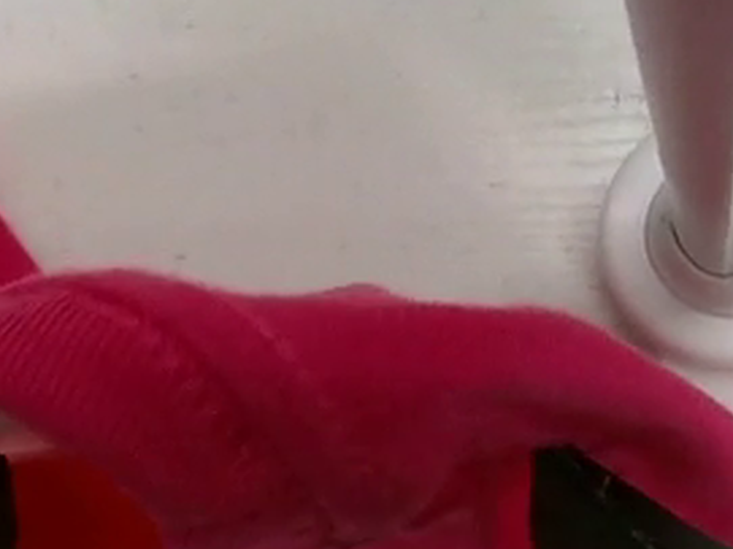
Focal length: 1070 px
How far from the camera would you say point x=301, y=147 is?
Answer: Roughly 28.5 centimetres from the viewpoint.
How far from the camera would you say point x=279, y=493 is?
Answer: Roughly 12.4 centimetres from the viewpoint.
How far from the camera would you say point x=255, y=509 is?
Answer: Roughly 12.4 centimetres from the viewpoint.
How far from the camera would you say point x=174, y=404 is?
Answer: Roughly 11.6 centimetres from the viewpoint.
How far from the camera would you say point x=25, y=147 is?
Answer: Roughly 30.6 centimetres from the viewpoint.
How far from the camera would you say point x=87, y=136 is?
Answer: Roughly 30.1 centimetres from the viewpoint.
